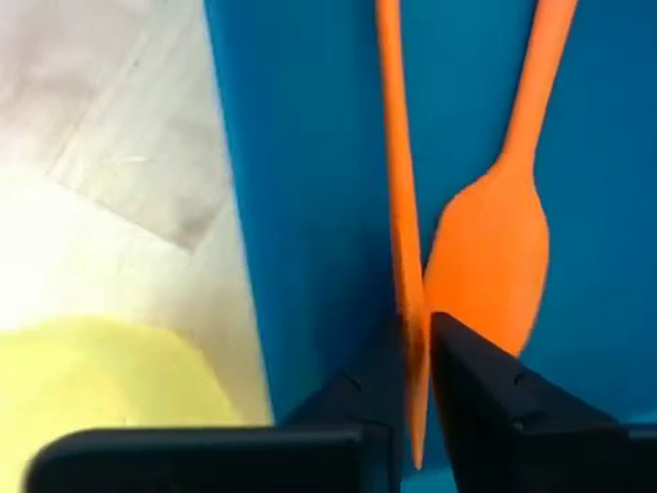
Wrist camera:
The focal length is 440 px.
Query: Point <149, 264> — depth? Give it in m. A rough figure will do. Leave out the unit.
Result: 0.14
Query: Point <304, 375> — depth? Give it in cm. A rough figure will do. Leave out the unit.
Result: 13
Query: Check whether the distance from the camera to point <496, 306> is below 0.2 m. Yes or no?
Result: yes
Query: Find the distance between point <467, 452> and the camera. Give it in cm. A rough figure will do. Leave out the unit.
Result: 7
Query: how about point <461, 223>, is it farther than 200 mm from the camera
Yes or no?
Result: no
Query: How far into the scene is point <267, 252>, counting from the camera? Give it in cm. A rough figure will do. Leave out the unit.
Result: 13
